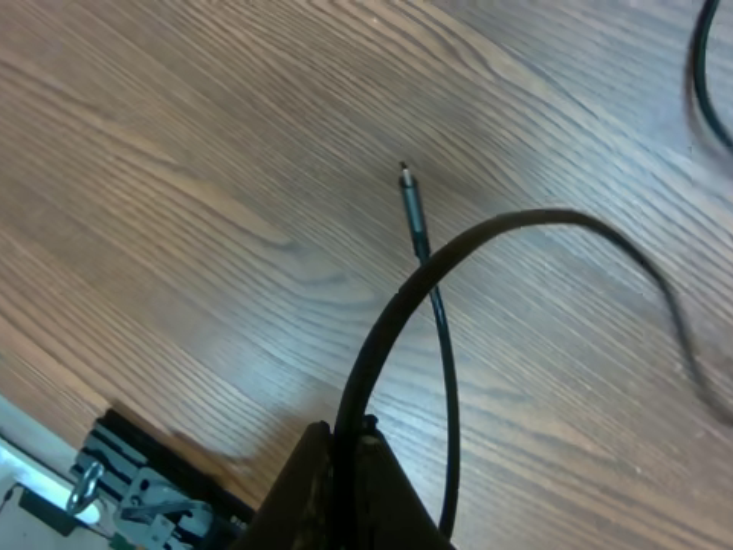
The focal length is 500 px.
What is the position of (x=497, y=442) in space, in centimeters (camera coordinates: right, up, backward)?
(8.7, -11.2, -33.4)

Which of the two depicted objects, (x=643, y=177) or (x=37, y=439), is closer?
(x=643, y=177)

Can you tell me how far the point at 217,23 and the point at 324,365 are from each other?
0.762ft

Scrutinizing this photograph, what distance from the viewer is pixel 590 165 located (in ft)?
0.93

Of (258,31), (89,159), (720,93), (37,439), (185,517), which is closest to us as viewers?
(720,93)

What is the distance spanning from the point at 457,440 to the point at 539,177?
0.589 ft

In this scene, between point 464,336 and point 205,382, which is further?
point 205,382

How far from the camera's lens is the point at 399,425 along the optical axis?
1.133 feet

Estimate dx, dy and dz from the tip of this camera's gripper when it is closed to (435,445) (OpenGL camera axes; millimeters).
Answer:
(52, -84, -248)

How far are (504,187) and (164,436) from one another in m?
0.32

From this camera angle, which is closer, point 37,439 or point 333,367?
point 333,367

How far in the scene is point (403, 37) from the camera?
285 millimetres

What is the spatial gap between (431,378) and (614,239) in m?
0.14

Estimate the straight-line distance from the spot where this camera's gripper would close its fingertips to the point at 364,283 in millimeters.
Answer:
232

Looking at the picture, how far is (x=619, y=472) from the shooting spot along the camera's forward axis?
322mm

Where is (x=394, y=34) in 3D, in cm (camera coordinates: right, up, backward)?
(1.6, 13.9, -28.6)

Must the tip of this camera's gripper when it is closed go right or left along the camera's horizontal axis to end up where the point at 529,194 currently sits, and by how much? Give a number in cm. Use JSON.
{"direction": "right", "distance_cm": 9.9}

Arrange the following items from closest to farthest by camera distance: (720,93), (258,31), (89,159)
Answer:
(720,93) → (258,31) → (89,159)

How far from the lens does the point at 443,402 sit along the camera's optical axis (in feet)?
1.10

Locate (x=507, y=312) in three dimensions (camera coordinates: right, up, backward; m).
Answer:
(0.088, -0.023, -0.312)

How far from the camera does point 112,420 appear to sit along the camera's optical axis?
1.274 feet

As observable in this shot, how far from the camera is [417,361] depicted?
331mm

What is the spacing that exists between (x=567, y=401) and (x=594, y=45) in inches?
8.24

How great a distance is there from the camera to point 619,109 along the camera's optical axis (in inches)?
10.75

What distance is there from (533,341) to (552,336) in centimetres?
1.1

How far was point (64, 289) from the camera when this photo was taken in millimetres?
374

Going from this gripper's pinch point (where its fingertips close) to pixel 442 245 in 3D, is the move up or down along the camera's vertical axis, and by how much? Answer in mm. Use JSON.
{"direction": "up", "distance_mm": 52}
